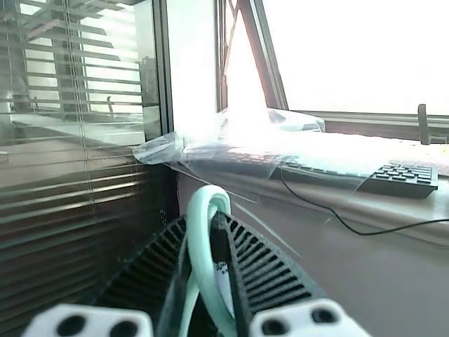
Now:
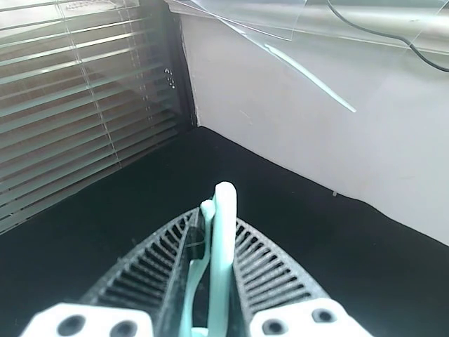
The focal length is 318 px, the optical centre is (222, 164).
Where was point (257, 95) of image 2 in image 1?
hidden
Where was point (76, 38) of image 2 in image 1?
[93, 184]
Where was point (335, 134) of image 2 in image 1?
hidden
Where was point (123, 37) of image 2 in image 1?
[130, 185]
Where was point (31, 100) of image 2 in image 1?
[44, 231]
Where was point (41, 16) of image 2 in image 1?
[72, 168]
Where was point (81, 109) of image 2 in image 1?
[83, 241]
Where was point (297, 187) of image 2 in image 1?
hidden
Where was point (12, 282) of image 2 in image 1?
out of view
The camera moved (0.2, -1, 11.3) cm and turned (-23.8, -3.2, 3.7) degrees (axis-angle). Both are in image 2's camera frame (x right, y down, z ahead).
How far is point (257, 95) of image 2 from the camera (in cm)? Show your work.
Same point in image 1: hidden, so can't triangulate
Depth ≈ 53.3 cm
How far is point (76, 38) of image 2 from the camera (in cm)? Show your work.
Same point in image 1: (93, 184)
Lens distortion: small
Without the rotation = (93, 184) rotated by (23.8, 3.2, -3.7) degrees = (104, 56)
Disparity in x = 104 - 76 = 28 px
Pixels from centre = 104 - 222 = -118 px
Depth = (focal length · move right - pixels from centre · move ahead) / disparity = (318 · 0.2 - (-118) · 11.3) / 28 = (63.6 - (-1333.4)) / 28 = 1397 / 28 = 49.9 cm
